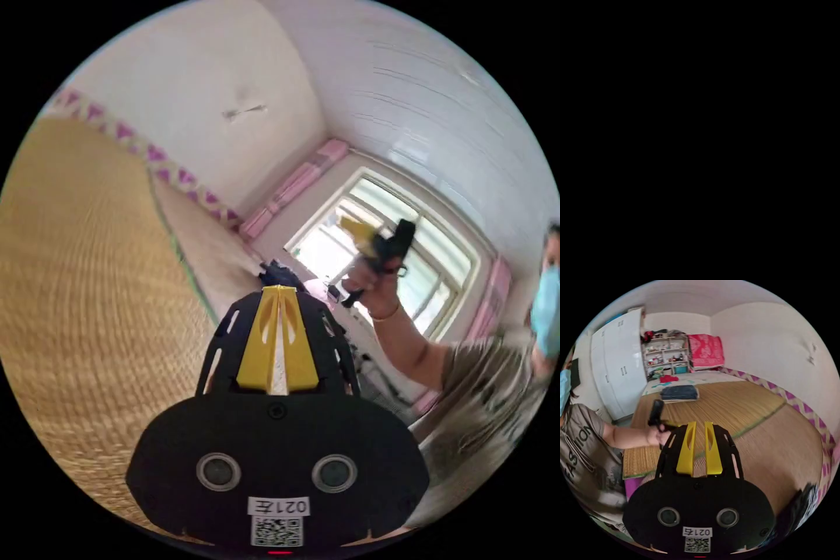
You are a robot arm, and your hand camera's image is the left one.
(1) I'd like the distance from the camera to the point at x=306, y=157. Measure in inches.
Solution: around 101.6in
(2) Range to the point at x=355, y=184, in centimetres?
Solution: around 254.3cm
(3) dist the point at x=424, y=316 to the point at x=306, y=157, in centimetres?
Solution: around 341.7cm
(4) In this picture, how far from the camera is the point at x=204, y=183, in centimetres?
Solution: around 188.1cm
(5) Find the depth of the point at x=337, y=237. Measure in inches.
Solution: around 99.9in
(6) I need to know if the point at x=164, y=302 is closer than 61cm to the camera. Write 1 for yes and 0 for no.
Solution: 1
